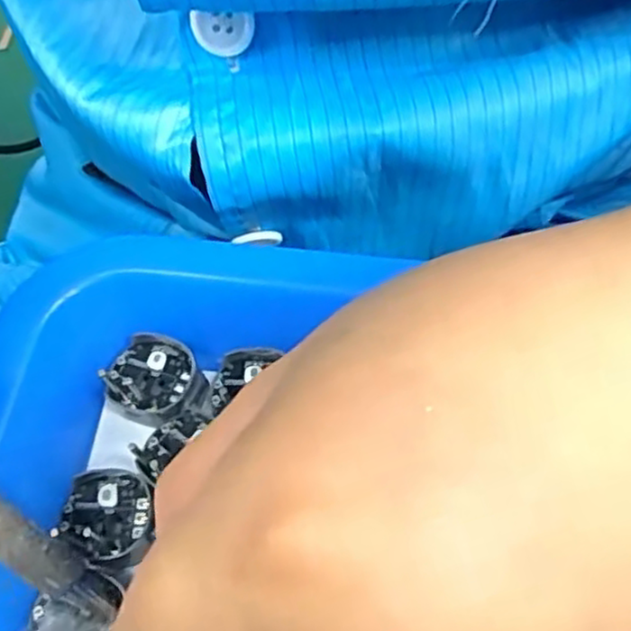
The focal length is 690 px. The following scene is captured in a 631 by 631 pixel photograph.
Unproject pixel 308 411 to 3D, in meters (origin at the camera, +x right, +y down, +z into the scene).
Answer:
(-0.001, 0.014, 0.097)

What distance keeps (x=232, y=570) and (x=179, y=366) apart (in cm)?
12.9

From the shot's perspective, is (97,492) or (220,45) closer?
(97,492)

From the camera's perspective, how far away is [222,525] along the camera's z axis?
0.091m

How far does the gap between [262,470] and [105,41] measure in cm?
20.1

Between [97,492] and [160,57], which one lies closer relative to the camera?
[97,492]

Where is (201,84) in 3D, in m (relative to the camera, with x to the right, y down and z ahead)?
(-0.036, -0.074, 0.240)

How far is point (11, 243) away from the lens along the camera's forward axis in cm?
41.7

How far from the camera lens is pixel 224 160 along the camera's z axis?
8.87 inches

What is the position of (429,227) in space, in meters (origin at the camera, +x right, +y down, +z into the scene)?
(0.042, -0.031, 0.252)

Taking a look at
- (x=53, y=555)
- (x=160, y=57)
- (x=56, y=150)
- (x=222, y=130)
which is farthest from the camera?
(x=56, y=150)

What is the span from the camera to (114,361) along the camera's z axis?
0.708 feet

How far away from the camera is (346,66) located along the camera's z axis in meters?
0.240

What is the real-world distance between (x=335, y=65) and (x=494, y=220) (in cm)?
7.4

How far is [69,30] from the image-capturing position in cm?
25.0

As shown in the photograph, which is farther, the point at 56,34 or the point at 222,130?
the point at 56,34

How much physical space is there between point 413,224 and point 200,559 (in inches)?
7.17

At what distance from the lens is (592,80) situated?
0.224 metres

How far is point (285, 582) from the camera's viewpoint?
85mm

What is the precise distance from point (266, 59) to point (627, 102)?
0.119 m

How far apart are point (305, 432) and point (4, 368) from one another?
13.1 centimetres

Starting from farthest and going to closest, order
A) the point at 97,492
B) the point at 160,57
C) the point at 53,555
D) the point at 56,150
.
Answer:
1. the point at 56,150
2. the point at 160,57
3. the point at 97,492
4. the point at 53,555

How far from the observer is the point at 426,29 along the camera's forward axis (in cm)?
23.8
